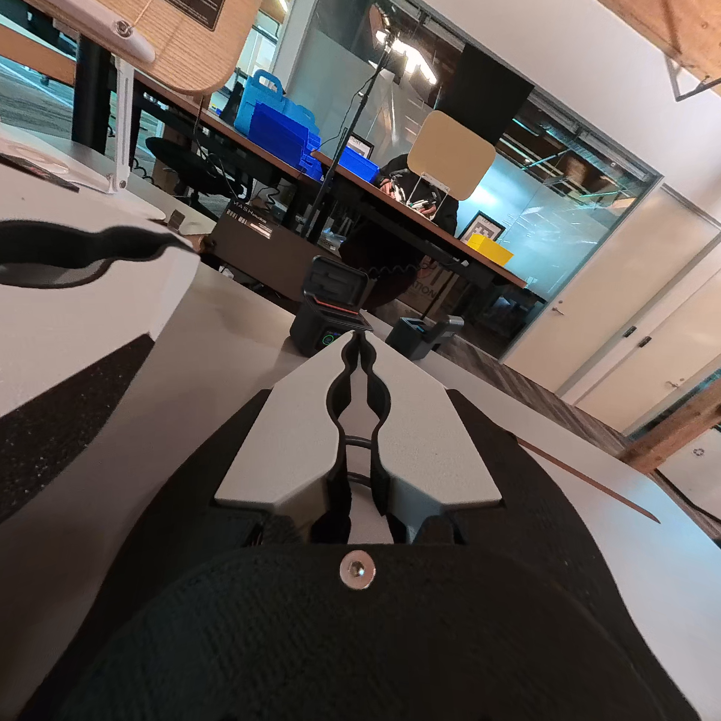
> Compute the depth of the spot at pixel (536, 116) in camera coordinates. Answer in feet.
The distance from the camera to the spot at pixel (536, 116) comes out to 9.9 ft.
> What's the camera's distance to the spot at pixel (407, 134) (feet)?
The spot at pixel (407, 134) lies at roughly 10.5 ft from the camera.
> How far away from the viewer does the spot at pixel (607, 443) sit (feet)?
The photo places the spot at pixel (607, 443) at a depth of 11.4 ft.
> So how far away from us is the spot at pixel (579, 98) in this picture (feet)?
The range from the camera to the spot at pixel (579, 98) is 9.3 ft.
> Is the spot at pixel (661, 411) less than 20 ft away from where the picture was taken?
yes
> From where this photo was taken, how far away is the spot at pixel (489, 297) (feet)?
Along the camera's viewing axis, the spot at pixel (489, 297) is 12.5 ft out.
> Give the 3D distance separating the spot at pixel (579, 98) and the spot at pixel (607, 443). Answer in feet.
The real-world distance between the spot at pixel (579, 98) and the spot at pixel (607, 443) is approximately 11.7 ft.
